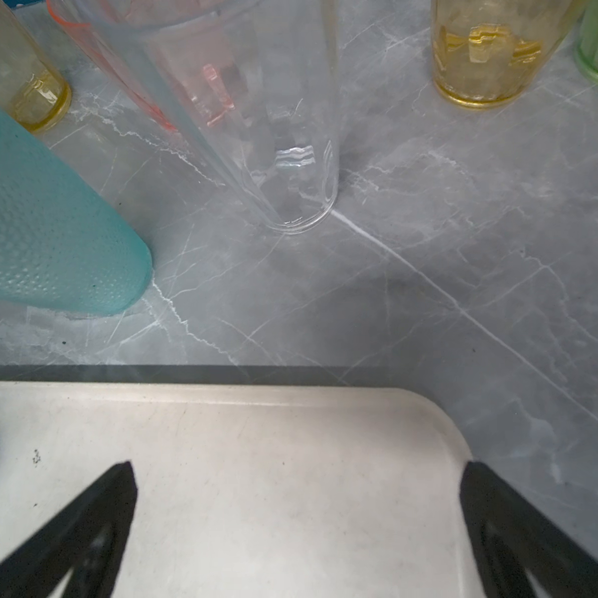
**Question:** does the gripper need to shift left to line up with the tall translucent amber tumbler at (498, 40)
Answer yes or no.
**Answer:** no

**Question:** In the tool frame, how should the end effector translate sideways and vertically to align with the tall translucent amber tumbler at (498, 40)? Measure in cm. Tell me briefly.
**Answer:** You'd move 10.7 cm right and 11.7 cm up.

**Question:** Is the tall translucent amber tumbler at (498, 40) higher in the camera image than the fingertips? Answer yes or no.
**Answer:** Yes.

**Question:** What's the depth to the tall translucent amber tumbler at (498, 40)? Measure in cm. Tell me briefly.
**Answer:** The depth is 17.4 cm.

